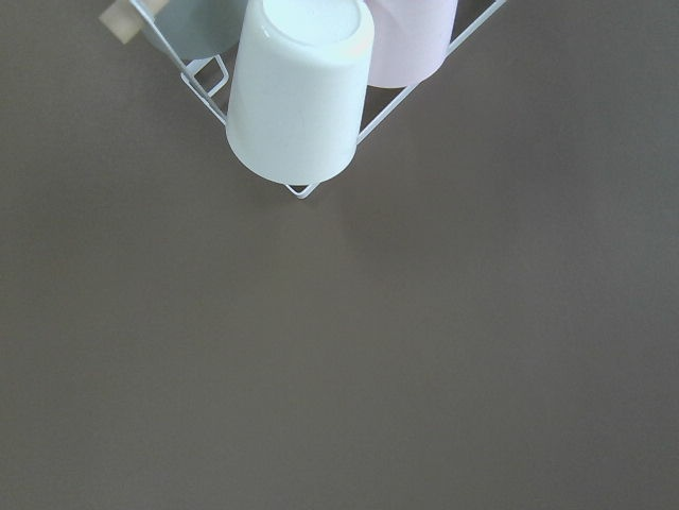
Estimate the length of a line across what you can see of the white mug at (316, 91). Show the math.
True span ~ 5.9 cm
Edges: (233, 79), (364, 98)
Span in the image = sqrt((364 - 233)**2 + (98 - 79)**2) = 132 px
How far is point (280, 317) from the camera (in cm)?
35.3
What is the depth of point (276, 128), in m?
0.221
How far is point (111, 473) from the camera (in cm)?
35.3
